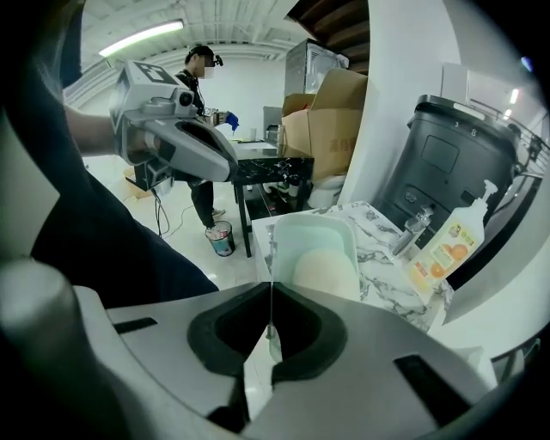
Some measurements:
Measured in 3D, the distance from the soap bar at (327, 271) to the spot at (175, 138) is 180 millimetres.
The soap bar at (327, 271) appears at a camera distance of 109 millimetres.
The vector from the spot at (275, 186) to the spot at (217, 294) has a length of 1381 millimetres.
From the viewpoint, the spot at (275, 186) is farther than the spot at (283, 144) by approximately 299 millimetres.
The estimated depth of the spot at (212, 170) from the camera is 106 millimetres.
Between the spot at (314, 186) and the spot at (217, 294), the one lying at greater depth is the spot at (314, 186).
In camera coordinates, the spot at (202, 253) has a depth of 1176 millimetres.
